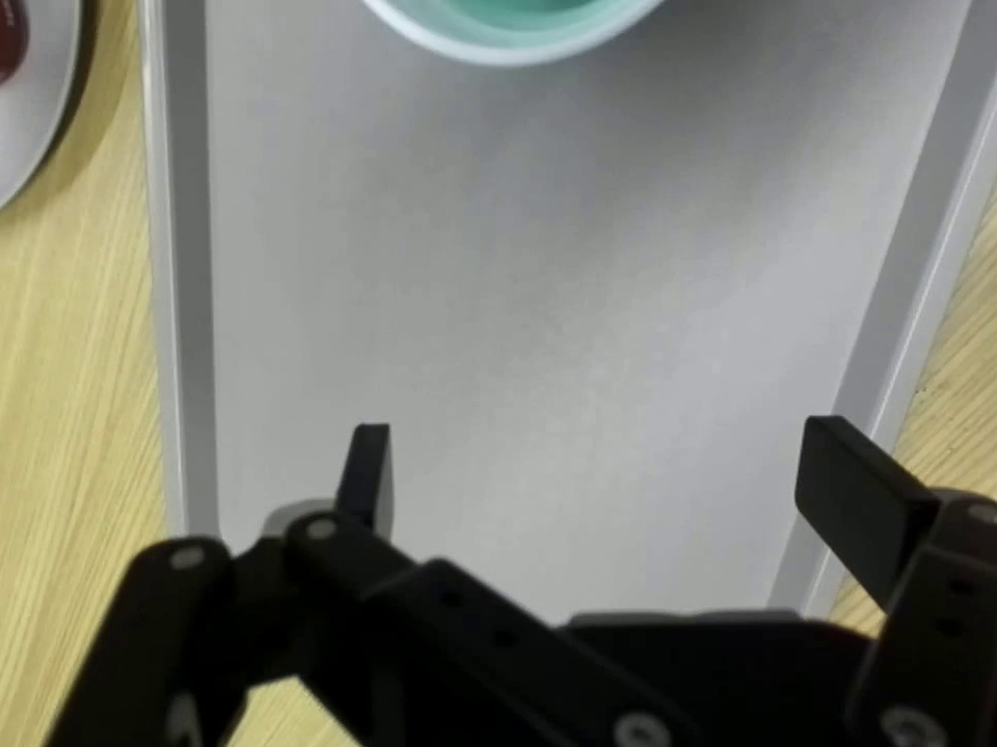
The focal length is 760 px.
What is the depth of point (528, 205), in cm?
29.5
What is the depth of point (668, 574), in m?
0.345
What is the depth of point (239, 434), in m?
0.365
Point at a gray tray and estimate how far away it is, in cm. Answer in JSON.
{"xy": [592, 260], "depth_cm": 29.8}
